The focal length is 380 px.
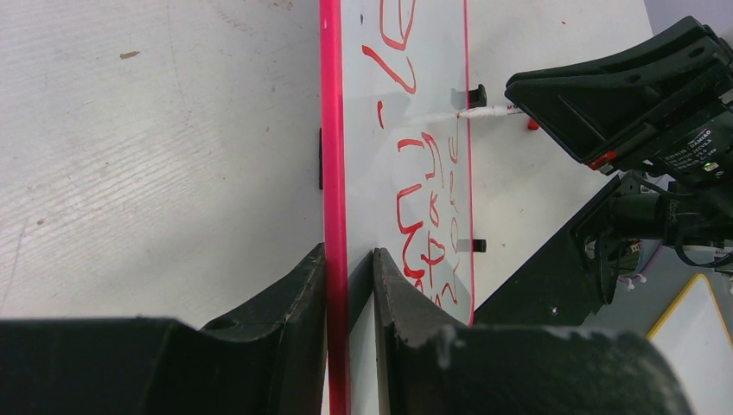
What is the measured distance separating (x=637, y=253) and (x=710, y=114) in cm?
39.4

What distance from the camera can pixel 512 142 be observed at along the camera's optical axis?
43.4 centimetres

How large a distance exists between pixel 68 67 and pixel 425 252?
0.840 ft

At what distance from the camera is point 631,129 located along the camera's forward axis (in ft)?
0.839

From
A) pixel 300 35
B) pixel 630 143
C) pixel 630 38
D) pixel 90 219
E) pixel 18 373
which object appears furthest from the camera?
pixel 630 38

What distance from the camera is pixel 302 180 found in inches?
12.29

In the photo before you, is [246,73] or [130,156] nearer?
[130,156]

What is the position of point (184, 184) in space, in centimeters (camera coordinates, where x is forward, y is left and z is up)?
(27.0, 13.0, 2.0)

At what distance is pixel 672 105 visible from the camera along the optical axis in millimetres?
238

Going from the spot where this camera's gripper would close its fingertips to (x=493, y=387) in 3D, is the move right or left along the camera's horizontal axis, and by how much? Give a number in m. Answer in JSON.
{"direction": "right", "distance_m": 0.016}

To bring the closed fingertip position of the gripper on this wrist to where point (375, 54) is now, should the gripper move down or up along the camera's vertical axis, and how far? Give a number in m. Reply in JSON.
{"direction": "up", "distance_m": 0.083}

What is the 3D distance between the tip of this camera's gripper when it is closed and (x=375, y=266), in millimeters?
30

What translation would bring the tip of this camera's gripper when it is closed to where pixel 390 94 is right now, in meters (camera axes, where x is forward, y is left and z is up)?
(0.024, -0.017, 0.071)

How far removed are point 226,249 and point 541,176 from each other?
0.374 meters

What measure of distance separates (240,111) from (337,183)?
0.652 feet

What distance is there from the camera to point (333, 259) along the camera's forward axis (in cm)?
12.6

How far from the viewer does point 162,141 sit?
264mm

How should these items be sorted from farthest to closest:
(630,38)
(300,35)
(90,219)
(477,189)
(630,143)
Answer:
(630,38) > (477,189) > (300,35) > (630,143) > (90,219)

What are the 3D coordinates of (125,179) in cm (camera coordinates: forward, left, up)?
(25.2, 16.2, 2.2)

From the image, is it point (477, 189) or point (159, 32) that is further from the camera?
point (477, 189)

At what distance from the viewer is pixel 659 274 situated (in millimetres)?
590

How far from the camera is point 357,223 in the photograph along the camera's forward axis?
138mm

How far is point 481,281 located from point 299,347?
37.1 cm

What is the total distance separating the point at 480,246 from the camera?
1.247ft

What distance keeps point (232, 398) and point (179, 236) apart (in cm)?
25.1

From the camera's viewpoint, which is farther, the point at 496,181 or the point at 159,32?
the point at 496,181

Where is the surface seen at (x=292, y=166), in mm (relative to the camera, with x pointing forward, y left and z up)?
(309, 59, 38)
